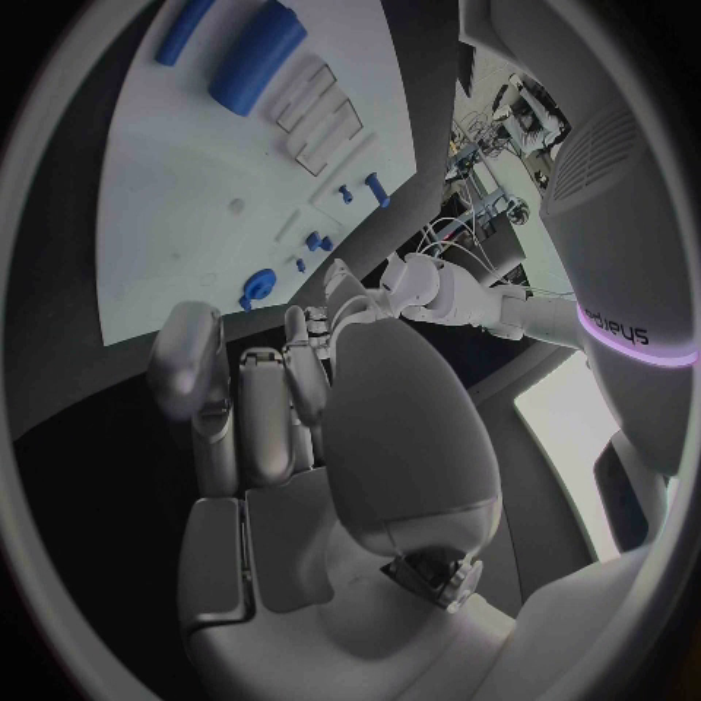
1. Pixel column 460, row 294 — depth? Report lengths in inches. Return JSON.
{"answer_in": 15.9}
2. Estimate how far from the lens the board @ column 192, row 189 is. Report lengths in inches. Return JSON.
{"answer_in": 4.3}
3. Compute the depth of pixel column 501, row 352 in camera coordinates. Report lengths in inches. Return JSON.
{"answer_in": 95.0}
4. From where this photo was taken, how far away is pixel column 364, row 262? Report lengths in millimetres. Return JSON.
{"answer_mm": 610}
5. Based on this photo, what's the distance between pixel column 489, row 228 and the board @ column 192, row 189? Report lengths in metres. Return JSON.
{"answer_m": 1.833}
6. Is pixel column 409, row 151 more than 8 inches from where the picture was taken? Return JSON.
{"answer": true}
